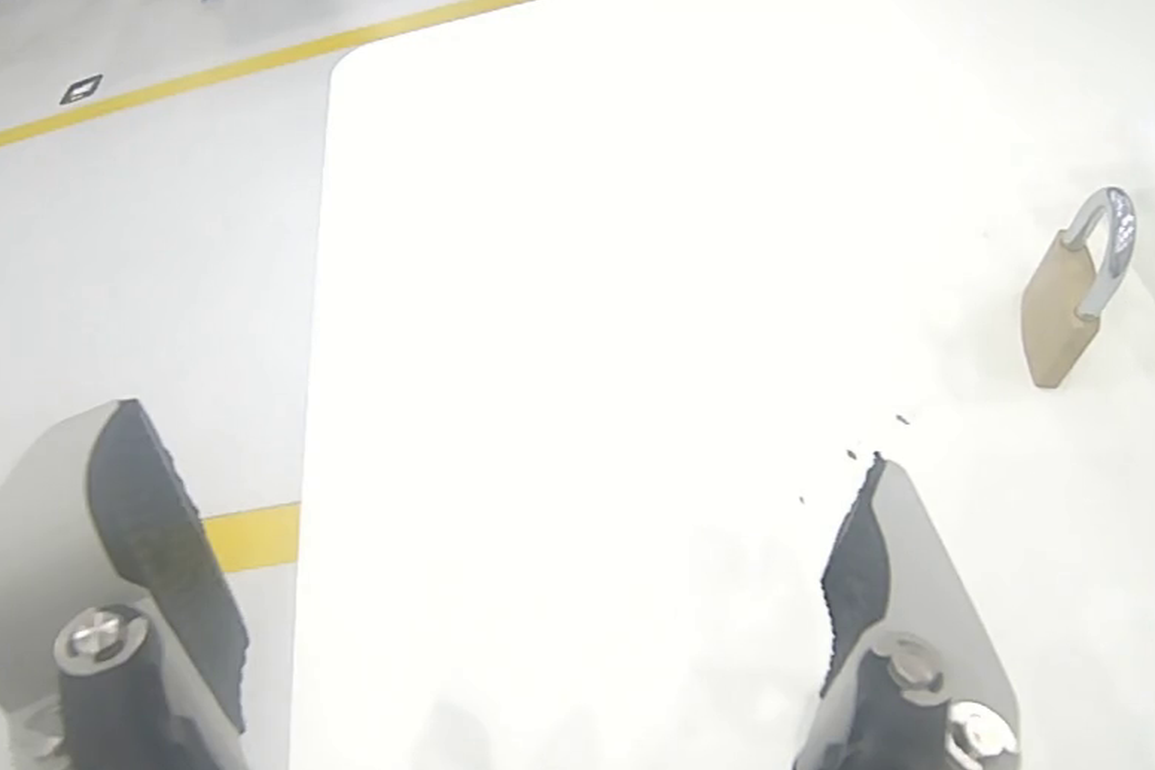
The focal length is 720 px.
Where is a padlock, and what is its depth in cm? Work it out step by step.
Pixel: (1064, 300)
Edges: (1039, 264), (1106, 303)
Size in pixels = √((1106 - 1039)² + (303 - 264)²) = 78 px
Physical size ≈ 2.8 cm
Distance = focal length × physical size / size in pixels = 720 × 2.8 / 78 = 25.8 cm
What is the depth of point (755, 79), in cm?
37.3
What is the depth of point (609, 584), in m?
0.254
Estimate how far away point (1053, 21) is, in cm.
35.3
